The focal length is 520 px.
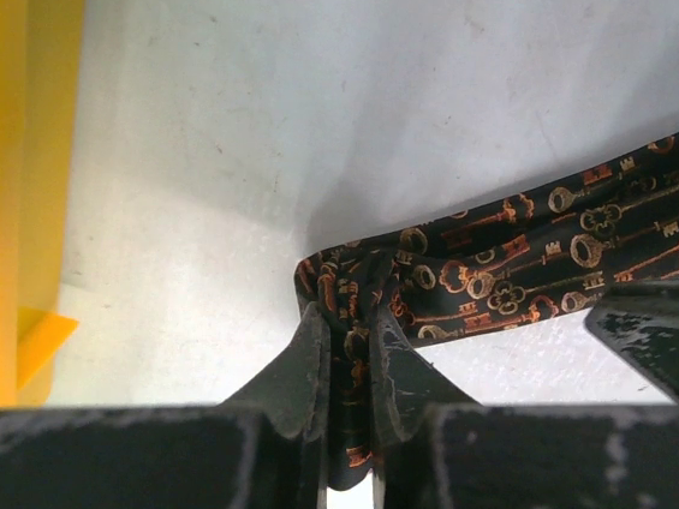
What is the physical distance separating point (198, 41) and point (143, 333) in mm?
104

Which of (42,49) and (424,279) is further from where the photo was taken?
(424,279)

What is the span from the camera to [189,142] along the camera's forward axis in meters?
0.159

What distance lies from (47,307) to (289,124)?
0.333ft

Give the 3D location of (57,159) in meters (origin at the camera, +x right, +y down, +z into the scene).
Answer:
(-0.081, -0.028, 0.152)

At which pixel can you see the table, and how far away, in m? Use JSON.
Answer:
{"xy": [212, 109], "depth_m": 0.154}

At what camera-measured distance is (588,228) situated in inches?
6.14

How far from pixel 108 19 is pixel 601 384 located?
0.207m

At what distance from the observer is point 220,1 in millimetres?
141

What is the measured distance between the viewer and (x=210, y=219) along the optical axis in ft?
0.557

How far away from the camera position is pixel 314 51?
0.145 m

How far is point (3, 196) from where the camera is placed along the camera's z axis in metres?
0.106

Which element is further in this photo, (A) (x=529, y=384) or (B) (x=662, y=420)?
(A) (x=529, y=384)

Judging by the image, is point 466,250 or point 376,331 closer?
point 376,331

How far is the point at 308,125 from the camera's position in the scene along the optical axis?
0.155m

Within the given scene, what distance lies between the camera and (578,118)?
0.150 metres

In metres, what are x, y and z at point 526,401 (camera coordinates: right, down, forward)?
(0.074, 0.058, 0.200)

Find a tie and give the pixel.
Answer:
(572,235)

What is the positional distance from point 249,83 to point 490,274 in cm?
9.4
